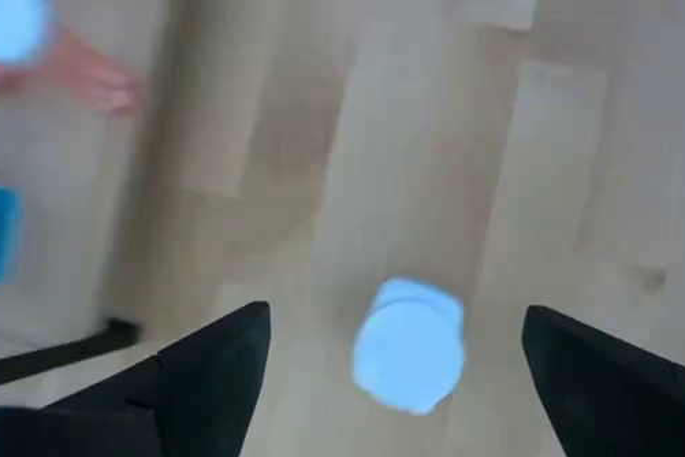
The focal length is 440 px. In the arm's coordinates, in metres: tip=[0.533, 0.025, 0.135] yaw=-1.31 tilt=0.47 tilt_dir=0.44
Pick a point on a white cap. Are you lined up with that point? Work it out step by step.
White cap: pixel (410, 346)
Where the gripper would land: (399, 320)
Offset right in the image: about 0.004 m
Offset up in the image: about -0.009 m
Image right, in the arm's axes = (cos(yaw), sin(yaw)) = (cos(-1.31), sin(-1.31)) = (0.258, -0.966)
Image up, in the arm's axes = (-sin(yaw), cos(yaw)) = (0.966, 0.258)
Move = offset right * image right + offset up * image up = 0.004 * (0.258, -0.966) + (-0.009) * (0.966, 0.258) = (-0.008, -0.006) m
Target = tip + move = (0.533, 0.025) + (-0.008, -0.006) = (0.525, 0.019) m
Distance to move = sqrt((-0.008)^2 + (-0.006)^2) = 0.010 m
Lined up (within 0.02 m)? 0.010 < 0.02, so yes
